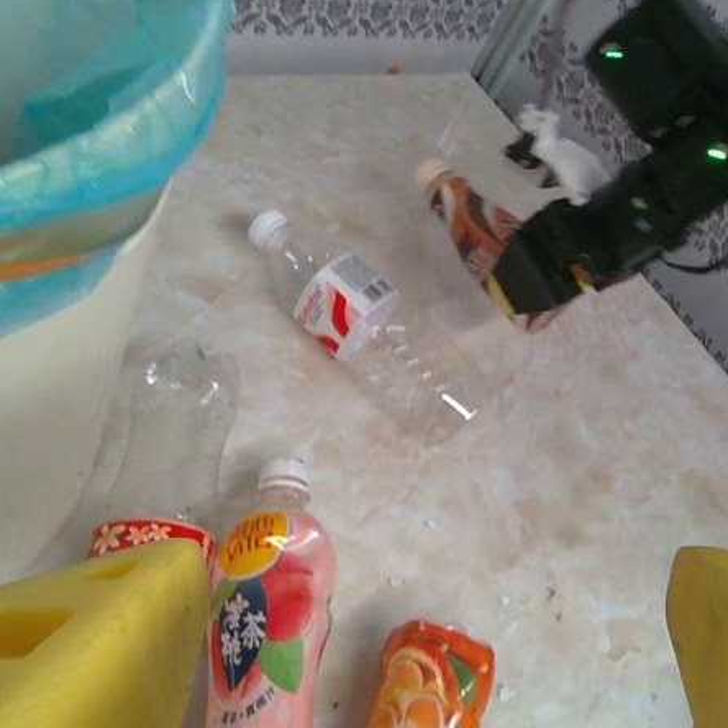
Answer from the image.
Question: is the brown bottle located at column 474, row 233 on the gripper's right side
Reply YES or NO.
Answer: YES

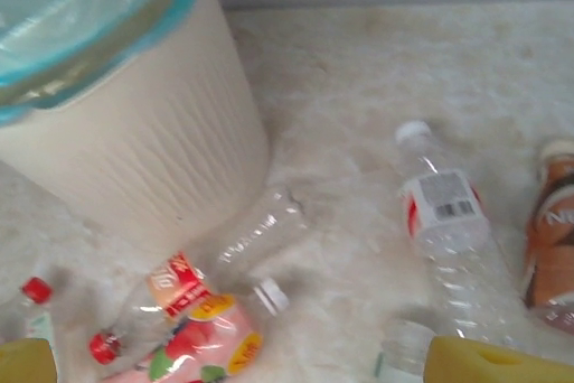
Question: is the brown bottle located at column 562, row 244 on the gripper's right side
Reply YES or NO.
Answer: YES

